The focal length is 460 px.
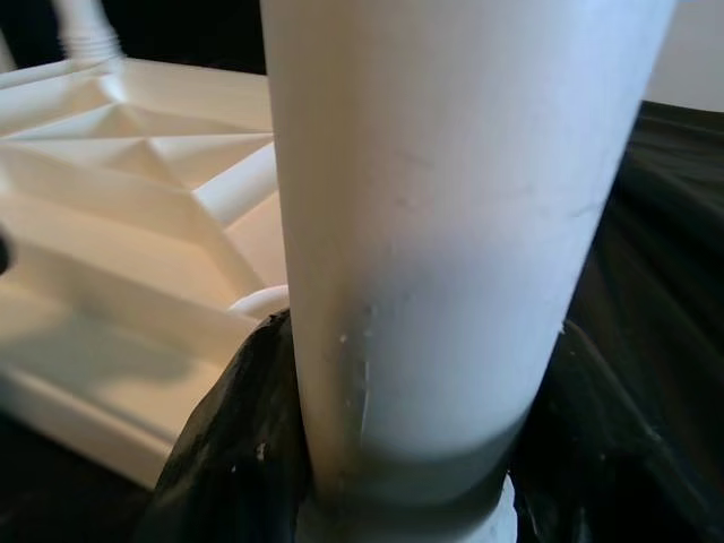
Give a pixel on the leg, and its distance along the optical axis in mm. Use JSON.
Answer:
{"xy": [453, 225], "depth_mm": 48}

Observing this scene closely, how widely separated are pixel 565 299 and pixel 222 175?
0.668 ft

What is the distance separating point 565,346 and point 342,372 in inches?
1.30

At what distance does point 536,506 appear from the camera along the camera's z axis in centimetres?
6.4

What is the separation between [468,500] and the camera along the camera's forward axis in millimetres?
65

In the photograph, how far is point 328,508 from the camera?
7.0 cm

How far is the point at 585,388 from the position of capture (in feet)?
0.198

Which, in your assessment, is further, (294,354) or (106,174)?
(106,174)

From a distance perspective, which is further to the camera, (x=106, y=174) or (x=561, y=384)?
(x=106, y=174)

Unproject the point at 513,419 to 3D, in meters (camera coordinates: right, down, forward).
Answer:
(0.020, 0.021, 0.061)

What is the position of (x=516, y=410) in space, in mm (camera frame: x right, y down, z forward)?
(21, 19, 61)

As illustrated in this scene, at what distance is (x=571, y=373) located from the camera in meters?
0.062

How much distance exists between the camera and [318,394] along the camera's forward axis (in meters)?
0.061

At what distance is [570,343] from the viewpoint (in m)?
0.066

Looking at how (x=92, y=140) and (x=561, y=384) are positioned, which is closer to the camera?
(x=561, y=384)

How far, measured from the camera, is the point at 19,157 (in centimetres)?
24.1

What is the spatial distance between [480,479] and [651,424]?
0.077 ft
